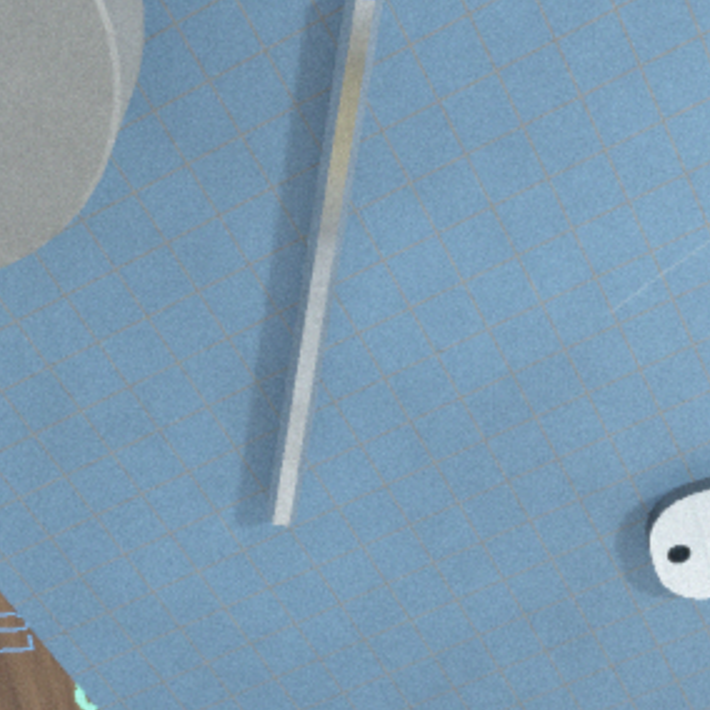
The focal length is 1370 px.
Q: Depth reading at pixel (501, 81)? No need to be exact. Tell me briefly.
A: It's roughly 19cm from the lens.
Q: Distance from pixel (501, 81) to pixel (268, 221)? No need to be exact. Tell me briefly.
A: Close to 4cm.
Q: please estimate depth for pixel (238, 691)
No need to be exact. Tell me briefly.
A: Approximately 24cm.
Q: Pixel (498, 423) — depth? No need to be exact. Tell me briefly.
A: The camera is 22cm from pixel (498, 423).
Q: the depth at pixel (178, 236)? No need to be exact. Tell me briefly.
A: Its depth is about 20cm.
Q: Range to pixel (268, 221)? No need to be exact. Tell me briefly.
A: Looks like 20cm.
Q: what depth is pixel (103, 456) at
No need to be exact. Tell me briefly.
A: Its depth is about 22cm.
